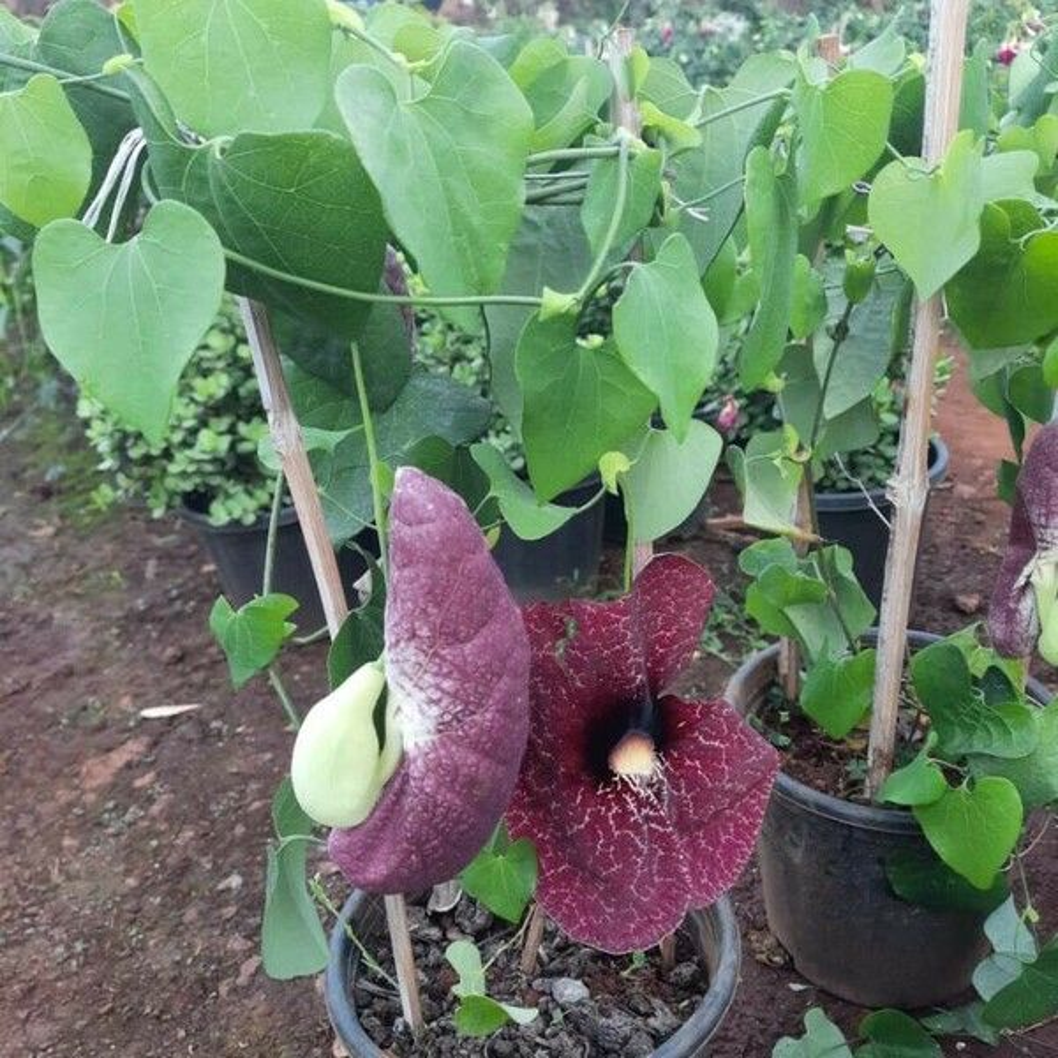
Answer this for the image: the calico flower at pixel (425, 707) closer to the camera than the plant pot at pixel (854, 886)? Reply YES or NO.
YES.

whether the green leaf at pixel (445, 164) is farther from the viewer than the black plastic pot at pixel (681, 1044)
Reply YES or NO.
NO.

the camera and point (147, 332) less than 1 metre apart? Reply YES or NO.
YES.

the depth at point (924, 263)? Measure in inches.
29.4 inches or so.

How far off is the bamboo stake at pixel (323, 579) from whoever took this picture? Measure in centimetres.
About 77.9 centimetres.

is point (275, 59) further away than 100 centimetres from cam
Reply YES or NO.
NO.

